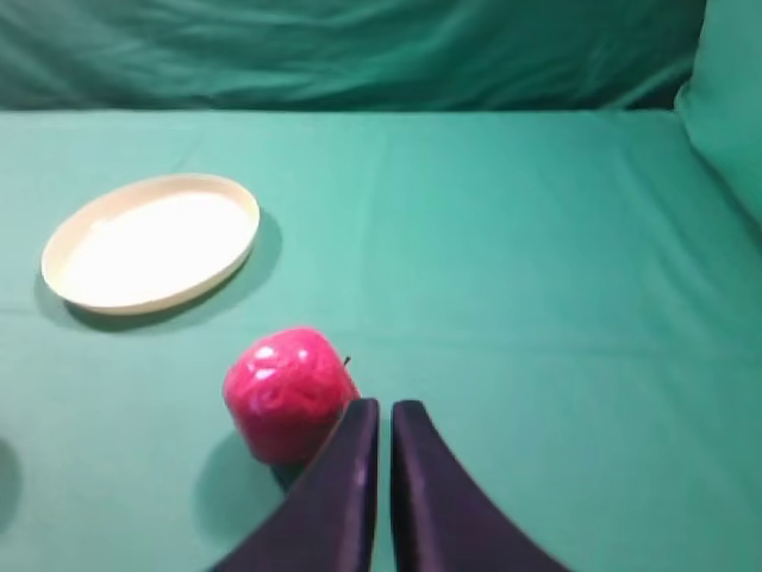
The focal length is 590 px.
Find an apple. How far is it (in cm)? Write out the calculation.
Location: (289, 387)
Endpoints: (237, 427), (344, 365)
Apparent span = √((344 − 237)² + (427 − 365)²) = 124 px
Real span ≈ 6.7 cm
Depth = focal length × real span / apparent span = 590 × 6.7 / 124 = 31.9 cm
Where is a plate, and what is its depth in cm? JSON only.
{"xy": [155, 243], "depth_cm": 53.8}
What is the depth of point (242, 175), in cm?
62.1
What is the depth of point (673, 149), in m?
0.58
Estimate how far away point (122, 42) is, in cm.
73.5
